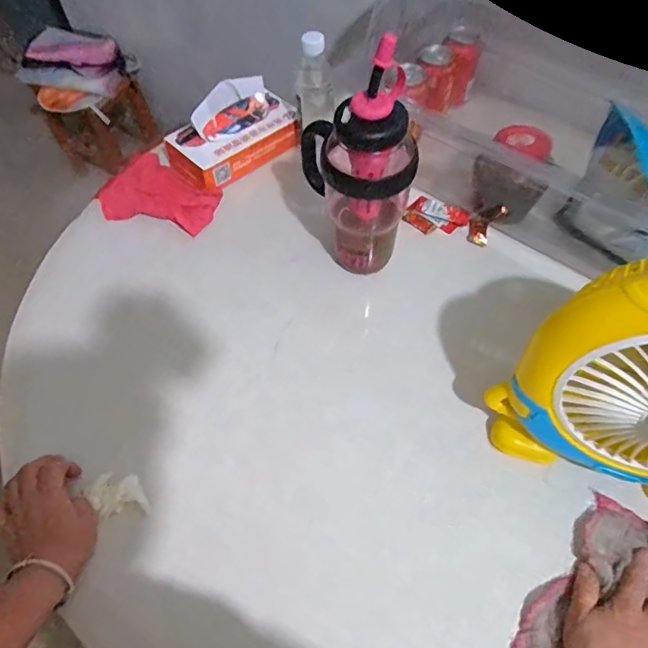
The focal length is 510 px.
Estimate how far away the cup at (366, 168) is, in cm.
62.1
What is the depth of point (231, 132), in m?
0.767
